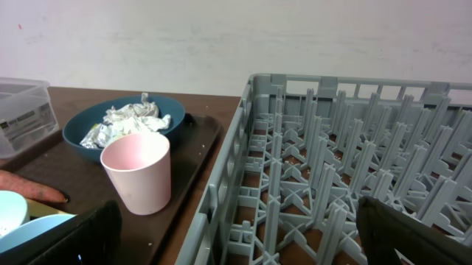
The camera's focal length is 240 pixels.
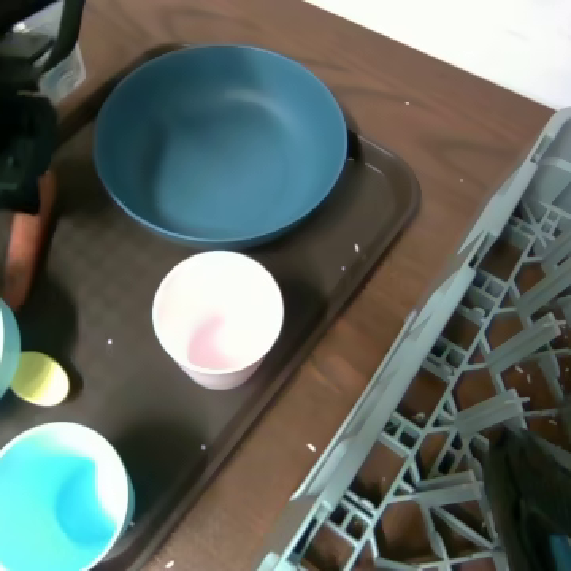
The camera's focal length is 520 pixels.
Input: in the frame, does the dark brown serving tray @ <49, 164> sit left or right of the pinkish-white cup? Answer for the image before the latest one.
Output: Left
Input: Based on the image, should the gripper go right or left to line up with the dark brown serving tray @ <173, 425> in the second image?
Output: Left
